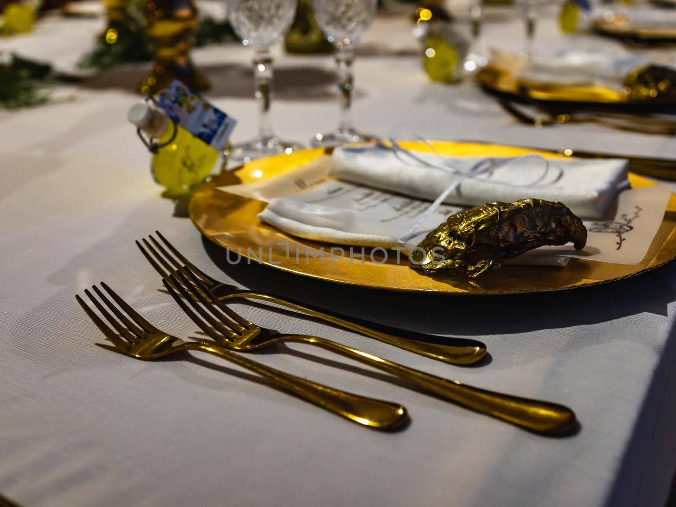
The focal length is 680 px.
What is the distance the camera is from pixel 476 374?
17.6 inches

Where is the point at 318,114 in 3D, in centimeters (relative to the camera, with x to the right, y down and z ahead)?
(-3, -24, 120)

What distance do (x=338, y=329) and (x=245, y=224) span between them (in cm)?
18

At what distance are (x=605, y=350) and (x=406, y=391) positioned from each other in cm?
15

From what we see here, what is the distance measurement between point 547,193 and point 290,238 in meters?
0.25

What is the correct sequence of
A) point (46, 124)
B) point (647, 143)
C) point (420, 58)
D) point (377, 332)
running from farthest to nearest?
1. point (420, 58)
2. point (46, 124)
3. point (647, 143)
4. point (377, 332)

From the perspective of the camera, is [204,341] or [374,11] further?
[374,11]

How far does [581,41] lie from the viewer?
71.2 inches

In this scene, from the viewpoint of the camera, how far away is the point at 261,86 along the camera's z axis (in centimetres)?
96

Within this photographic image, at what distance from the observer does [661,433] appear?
1.54ft

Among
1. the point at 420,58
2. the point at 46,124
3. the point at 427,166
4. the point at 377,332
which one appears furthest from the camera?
the point at 420,58

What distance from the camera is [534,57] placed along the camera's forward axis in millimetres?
1306

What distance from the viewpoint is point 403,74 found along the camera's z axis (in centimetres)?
150

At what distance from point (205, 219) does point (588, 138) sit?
2.11 feet

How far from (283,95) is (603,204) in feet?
2.71

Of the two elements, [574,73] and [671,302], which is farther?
[574,73]

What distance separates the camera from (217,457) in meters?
0.38

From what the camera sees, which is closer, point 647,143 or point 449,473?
point 449,473

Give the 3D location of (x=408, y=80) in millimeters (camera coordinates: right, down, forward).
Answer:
(149, -366, 1452)

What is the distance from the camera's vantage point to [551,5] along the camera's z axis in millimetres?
2405

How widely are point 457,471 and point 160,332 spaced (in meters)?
0.24

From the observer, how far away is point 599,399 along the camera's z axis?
0.42 m

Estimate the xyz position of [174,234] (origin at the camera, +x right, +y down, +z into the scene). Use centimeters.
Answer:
(-17, -2, 71)
